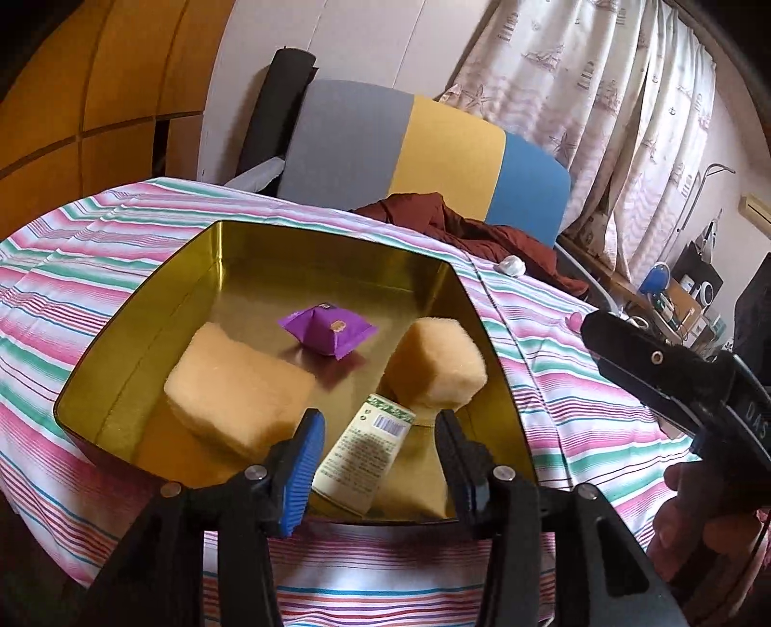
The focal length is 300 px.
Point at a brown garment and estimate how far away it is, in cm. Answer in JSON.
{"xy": [424, 214], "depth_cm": 62.8}
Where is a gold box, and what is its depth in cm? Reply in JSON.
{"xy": [242, 275], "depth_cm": 29.2}
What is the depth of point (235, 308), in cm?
25.3
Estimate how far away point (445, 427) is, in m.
0.106
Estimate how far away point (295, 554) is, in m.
0.122
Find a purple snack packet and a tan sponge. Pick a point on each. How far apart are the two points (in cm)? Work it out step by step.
Purple snack packet: pixel (330, 329), depth ≈ 22.0 cm
Tan sponge: pixel (434, 369), depth ≈ 16.7 cm
Offset across the image ≈ 7.2 cm
Depth offset = 22.0 − 16.7 = 5.3 cm
Total distance = √(offset across the image² + depth offset²) = √(7.2² + 5.3²) = 8.9 cm
